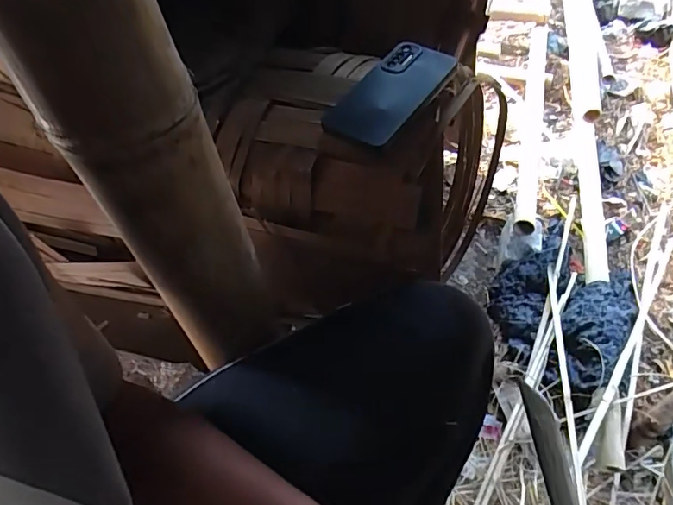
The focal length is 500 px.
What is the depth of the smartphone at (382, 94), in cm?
51.8
